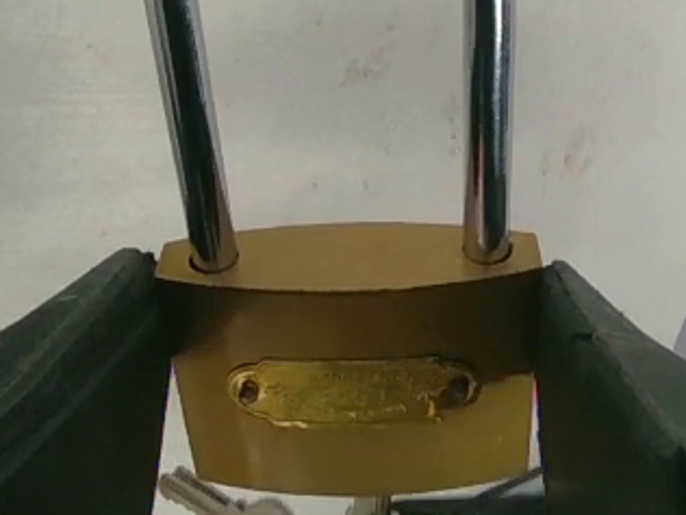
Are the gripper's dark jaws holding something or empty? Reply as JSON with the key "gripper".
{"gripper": "holding something"}
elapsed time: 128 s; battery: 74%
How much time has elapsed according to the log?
128 s
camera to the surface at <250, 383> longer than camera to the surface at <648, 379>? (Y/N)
Y
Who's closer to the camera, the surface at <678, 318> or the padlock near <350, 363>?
padlock near <350, 363>
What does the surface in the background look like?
Pale, off-white with faint smudges
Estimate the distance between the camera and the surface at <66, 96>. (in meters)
0.262
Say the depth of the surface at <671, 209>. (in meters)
0.600
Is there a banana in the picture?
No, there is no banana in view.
